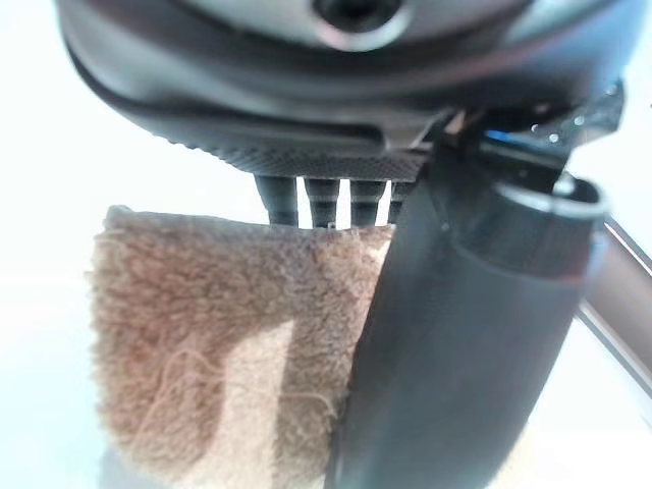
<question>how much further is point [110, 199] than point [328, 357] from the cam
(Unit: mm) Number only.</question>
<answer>41</answer>
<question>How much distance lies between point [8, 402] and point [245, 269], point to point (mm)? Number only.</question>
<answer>75</answer>
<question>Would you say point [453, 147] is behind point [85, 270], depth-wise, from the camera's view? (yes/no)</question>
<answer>no</answer>
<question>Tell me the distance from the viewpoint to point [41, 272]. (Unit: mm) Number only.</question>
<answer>104</answer>
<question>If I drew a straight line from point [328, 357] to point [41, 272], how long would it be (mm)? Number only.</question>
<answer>101</answer>
